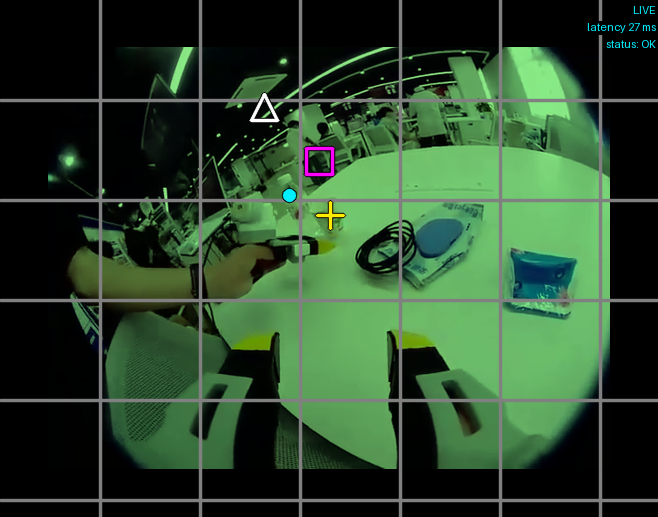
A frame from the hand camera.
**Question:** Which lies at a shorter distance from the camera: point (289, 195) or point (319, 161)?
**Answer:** point (289, 195)

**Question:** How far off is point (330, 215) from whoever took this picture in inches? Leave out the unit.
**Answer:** 15.3

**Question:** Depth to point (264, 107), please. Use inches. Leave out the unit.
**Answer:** 137.7

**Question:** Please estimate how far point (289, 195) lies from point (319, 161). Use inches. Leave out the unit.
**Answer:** 127.1

